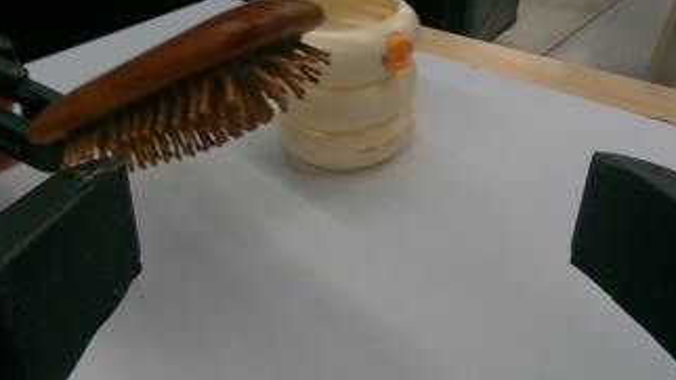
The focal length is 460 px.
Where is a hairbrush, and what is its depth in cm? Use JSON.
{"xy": [206, 85], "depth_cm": 17.6}
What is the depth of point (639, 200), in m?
0.078
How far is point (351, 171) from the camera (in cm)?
32.4
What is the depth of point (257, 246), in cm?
27.5
